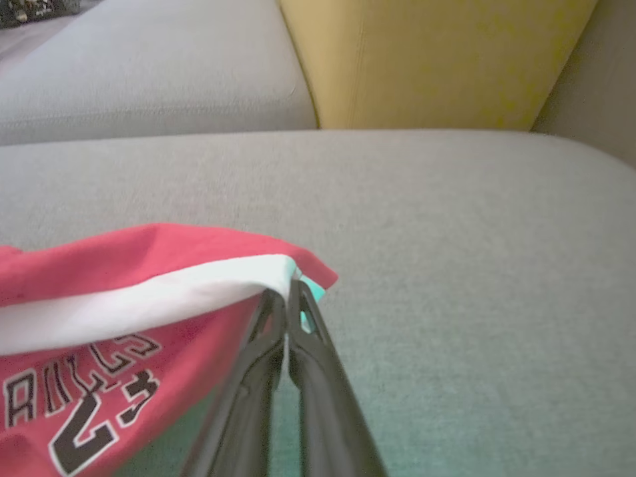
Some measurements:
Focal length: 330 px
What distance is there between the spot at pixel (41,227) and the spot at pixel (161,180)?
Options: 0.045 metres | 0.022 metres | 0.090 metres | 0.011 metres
0.090 metres
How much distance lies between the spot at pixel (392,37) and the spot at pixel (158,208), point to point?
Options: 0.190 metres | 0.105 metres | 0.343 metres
0.343 metres
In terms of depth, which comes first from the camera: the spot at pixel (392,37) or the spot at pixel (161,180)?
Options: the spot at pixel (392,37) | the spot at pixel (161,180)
the spot at pixel (161,180)
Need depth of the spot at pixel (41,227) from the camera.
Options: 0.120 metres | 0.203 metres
0.203 metres
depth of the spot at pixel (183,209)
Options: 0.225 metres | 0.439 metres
0.225 metres
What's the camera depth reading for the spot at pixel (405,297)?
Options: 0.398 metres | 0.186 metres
0.186 metres
